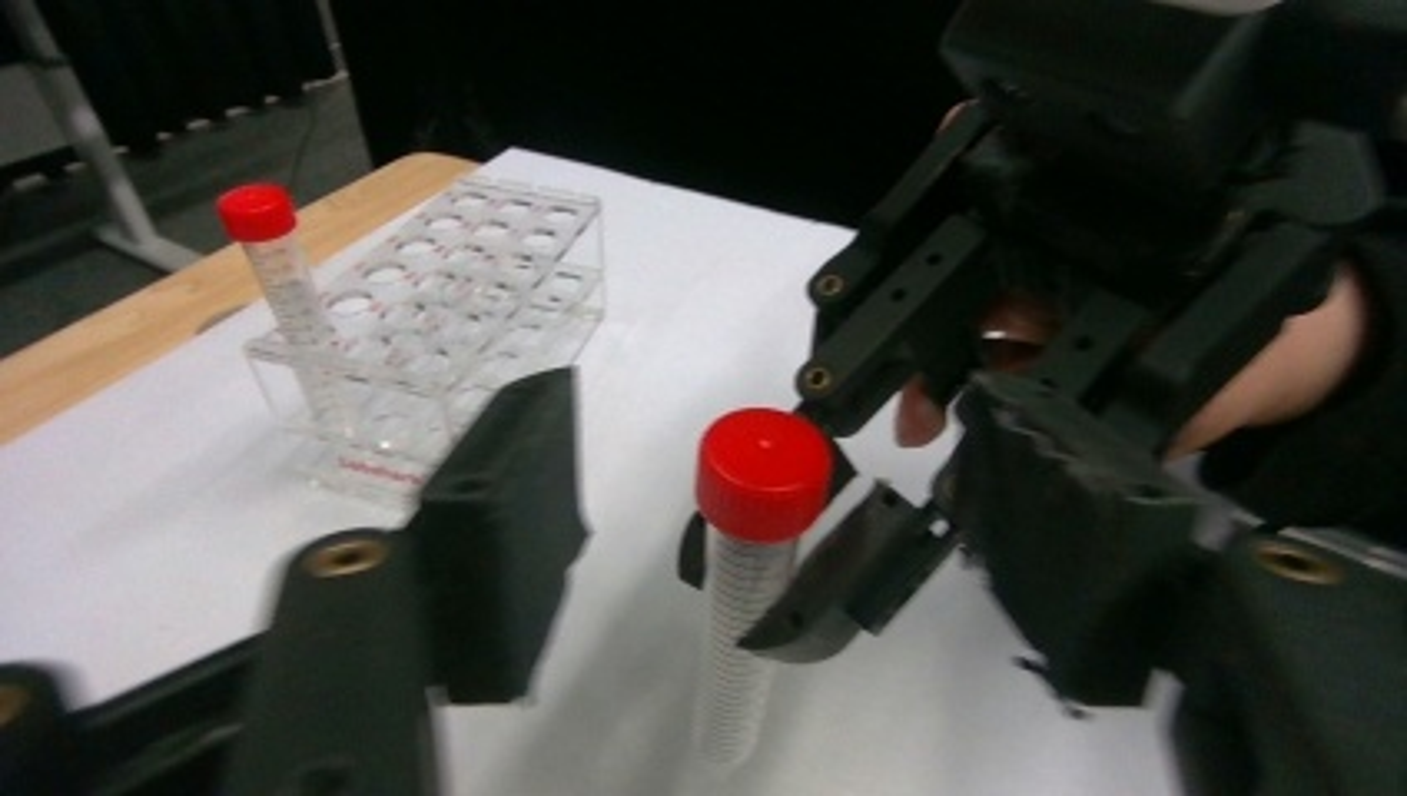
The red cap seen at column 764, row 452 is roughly 2.0 cm across.
